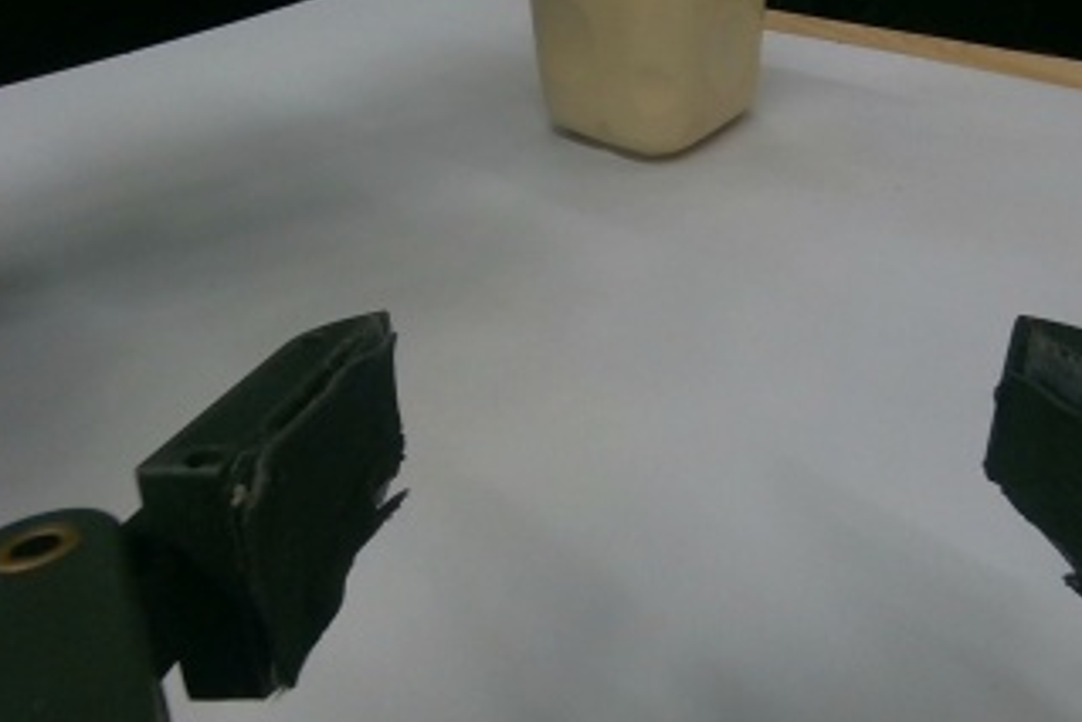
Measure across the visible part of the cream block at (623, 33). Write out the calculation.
Actual size ≈ 9.9 cm
Edges: (534, 33), (761, 33)
Apparent size = 761 − 534 = 227 px
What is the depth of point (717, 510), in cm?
18.1
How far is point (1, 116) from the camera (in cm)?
42.3
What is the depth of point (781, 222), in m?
0.28
